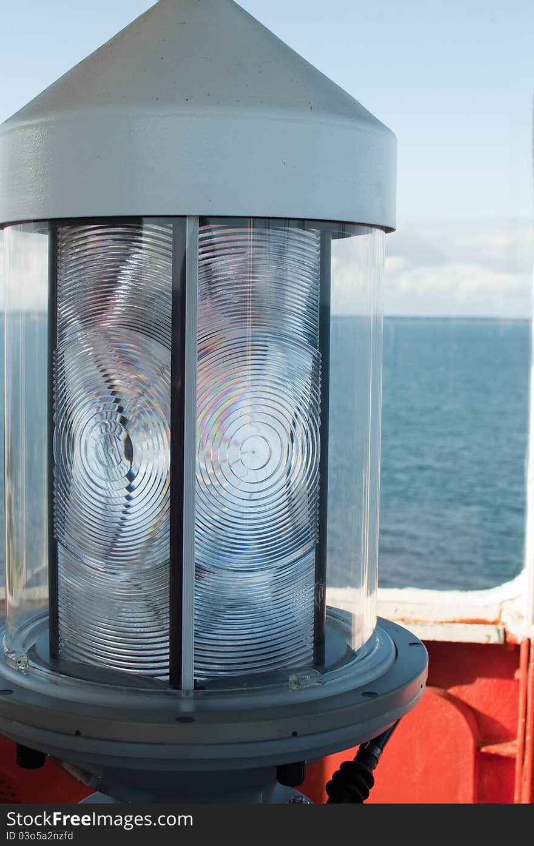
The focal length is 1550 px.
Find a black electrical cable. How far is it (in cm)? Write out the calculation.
Pixel: (358, 772)
Edge pixels: (334, 803), (397, 720)
Apparent size = √((397 − 334)² + (803 − 720)²) = 104 px
Actual size ≈ 9.3 cm
Distance from the camera = focal length × actual size / apparent size = 1550 × 9.3 / 104 = 138.6 cm
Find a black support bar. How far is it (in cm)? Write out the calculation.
Pixel: (176, 454)
Edge pixels: (176, 684), (182, 218)
Apparent size = √((182 − 176)² + (684 − 218)²) = 466 px
Actual size ≈ 38.3 cm
Distance from the camera = focal length × actual size / apparent size = 1550 × 38.3 / 466 = 127.4 cm
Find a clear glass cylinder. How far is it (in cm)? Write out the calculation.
Pixel: (354, 426)
Edge pixels: (354, 646), (357, 229)
Apparent size = √((357 − 354)² + (646 − 229)²) = 417 px
Actual size ≈ 38.0 cm
Distance from the camera = focal length × actual size / apparent size = 1550 × 38.0 / 417 = 141.2 cm
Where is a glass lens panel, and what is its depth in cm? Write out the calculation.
Pixel: (111, 445)
Edge pixels: (115, 225), (115, 668)
Apparent size = 668 − 225 = 443 px
Actual size ≈ 37.6 cm
Distance from the camera = focal length × actual size / apparent size = 1550 × 37.6 / 443 = 131.6 cm
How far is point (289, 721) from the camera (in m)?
1.237
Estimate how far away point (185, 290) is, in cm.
126.1
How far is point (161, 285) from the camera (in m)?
1.279
